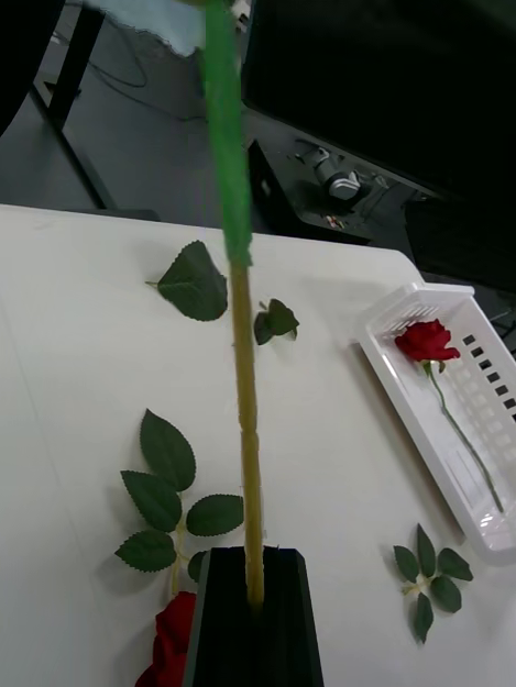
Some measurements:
Input: checking depth order, pixel x=314, y=168 or pixel x=498, y=485 nearer the camera?
Output: pixel x=498, y=485
Input: Estimate the camera's range to the slotted tray located at x=480, y=531.
Output: 21 inches
Input: For the log: distance between pixel x=197, y=460 and the slotted tray located at x=480, y=531?
Output: 15 inches
